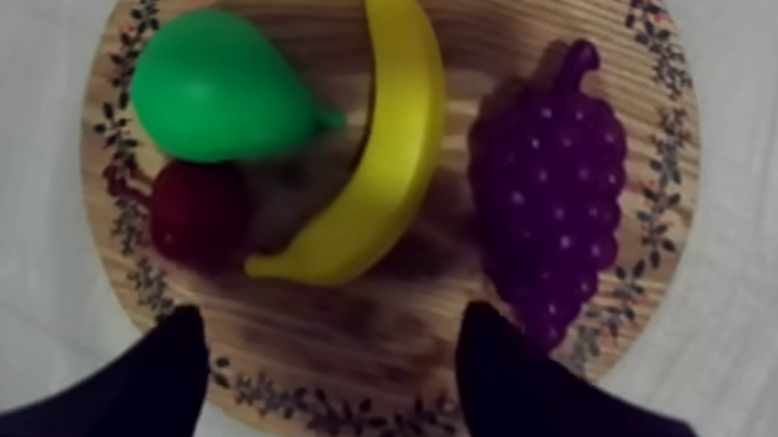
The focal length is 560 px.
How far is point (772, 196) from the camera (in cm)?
24.4
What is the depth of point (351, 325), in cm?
26.5
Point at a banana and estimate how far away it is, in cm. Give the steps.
Location: (350, 235)
Endpoints: (311, 284), (426, 14)
Apparent size = sqrt((426 - 311)^2 + (284 - 14)^2) = 293 px
Actual size: about 12.7 cm
Depth = focal length * actual size / apparent size = 560 * 12.7 / 293 = 24.3 cm
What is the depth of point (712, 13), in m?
0.237
